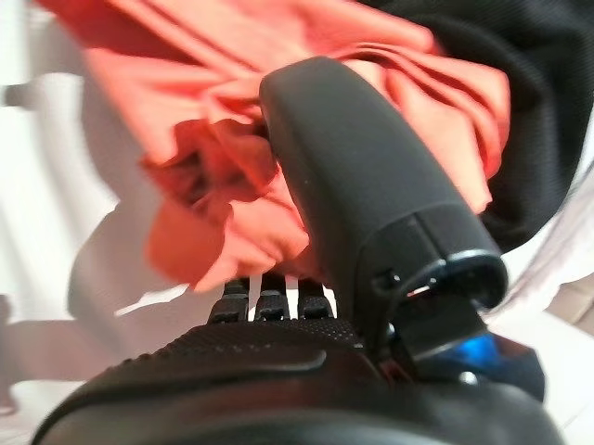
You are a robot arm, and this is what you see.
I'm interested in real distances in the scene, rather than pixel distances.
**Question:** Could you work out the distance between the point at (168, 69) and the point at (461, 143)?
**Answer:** 0.117 m.

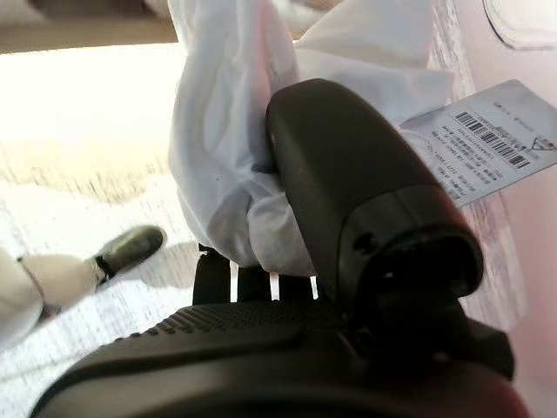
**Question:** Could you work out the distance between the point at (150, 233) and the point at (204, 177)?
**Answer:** 0.642 m.

